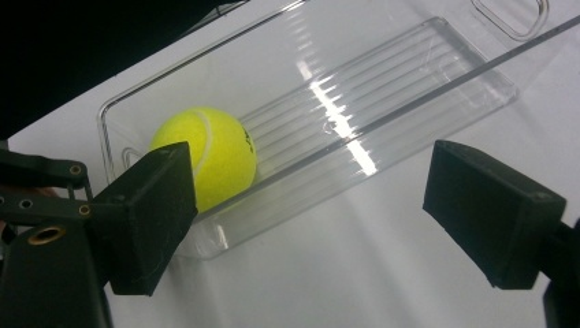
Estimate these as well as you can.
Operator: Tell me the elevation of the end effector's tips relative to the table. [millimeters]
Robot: 95 millimetres
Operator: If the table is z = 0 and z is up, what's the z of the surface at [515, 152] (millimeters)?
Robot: 0 millimetres
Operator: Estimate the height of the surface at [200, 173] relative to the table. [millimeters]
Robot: 60 millimetres
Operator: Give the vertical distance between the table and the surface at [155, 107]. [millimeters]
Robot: 54 millimetres
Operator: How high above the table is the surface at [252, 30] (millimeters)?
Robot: 69 millimetres
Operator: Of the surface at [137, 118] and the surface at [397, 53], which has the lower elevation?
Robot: The surface at [397, 53]
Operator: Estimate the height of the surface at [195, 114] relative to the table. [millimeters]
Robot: 63 millimetres
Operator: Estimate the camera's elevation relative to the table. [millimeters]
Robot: 201 millimetres
